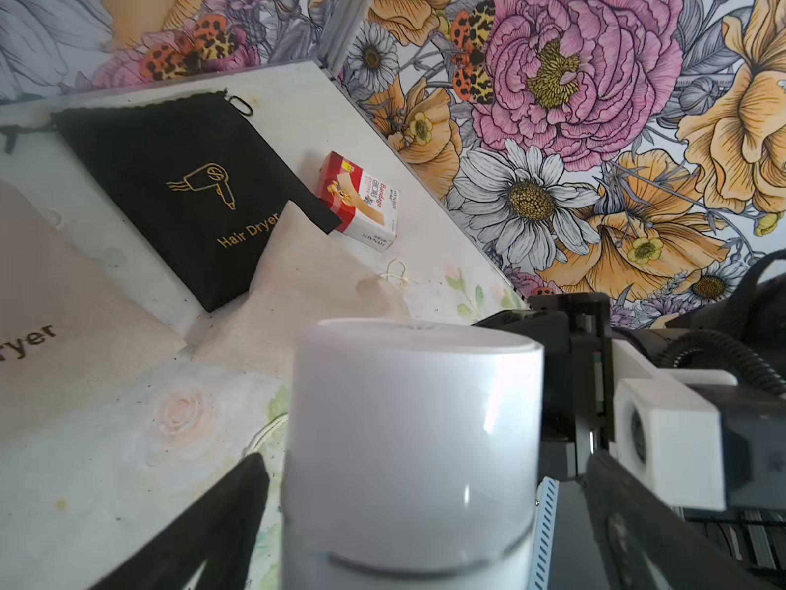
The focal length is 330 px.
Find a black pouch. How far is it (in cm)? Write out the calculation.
Location: (183, 164)
Endpoints: (133, 222), (249, 123)
Apparent size = sqrt((249 - 133)**2 + (222 - 123)**2) = 153 px
Physical size ~ 20.0 cm
Depth = focal length * physical size / apparent size = 330 * 20.0 / 153 = 43.1 cm
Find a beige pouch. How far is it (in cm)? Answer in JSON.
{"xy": [63, 337], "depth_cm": 24.7}
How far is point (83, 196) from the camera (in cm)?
34.3
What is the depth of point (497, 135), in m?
0.70
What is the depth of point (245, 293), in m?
0.40
